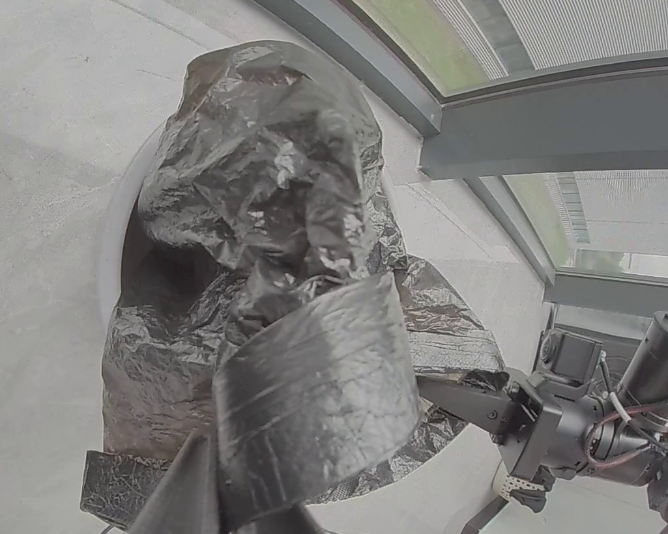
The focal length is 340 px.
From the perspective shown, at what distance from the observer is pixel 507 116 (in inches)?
24.31

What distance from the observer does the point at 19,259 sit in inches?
9.55

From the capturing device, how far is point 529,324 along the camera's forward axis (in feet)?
5.45

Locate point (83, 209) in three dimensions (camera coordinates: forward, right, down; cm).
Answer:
(28.8, -25.9, -6.2)

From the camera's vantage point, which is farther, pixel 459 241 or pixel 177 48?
pixel 459 241

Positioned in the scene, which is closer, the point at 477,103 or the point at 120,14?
the point at 120,14

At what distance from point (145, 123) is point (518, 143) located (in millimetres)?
622

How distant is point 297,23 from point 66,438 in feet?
2.18

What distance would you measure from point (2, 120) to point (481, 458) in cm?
191.7

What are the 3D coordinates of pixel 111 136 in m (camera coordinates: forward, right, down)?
(0.299, -0.234, -0.147)

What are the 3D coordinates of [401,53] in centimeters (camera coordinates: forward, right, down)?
(59.1, 14.9, -39.2)

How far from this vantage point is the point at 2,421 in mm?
235

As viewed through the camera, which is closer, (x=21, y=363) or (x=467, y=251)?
(x=21, y=363)

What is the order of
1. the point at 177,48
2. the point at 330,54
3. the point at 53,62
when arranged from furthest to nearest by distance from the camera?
the point at 330,54
the point at 177,48
the point at 53,62

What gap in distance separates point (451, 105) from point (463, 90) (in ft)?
0.13

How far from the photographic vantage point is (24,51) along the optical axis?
212 mm

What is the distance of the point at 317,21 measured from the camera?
0.45 m

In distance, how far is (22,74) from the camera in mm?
216

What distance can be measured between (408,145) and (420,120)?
0.06 m

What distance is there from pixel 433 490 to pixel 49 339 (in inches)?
51.82

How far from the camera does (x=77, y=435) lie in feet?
0.99

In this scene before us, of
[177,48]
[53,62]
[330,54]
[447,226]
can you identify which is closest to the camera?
[53,62]

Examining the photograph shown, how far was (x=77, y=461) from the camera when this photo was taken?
11.87 inches
